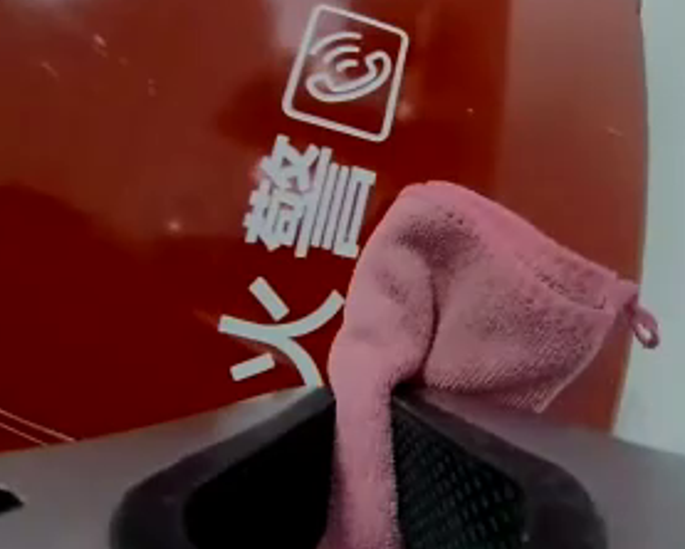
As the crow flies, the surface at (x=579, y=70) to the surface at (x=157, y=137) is one hundred seventy-seven millimetres.
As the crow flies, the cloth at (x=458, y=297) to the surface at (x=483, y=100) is seventy-seven millimetres.
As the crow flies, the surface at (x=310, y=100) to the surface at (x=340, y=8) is thirty-nine millimetres.
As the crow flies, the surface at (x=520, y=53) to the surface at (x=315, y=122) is ninety-five millimetres.
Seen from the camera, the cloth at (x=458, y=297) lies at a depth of one hundred six millimetres.
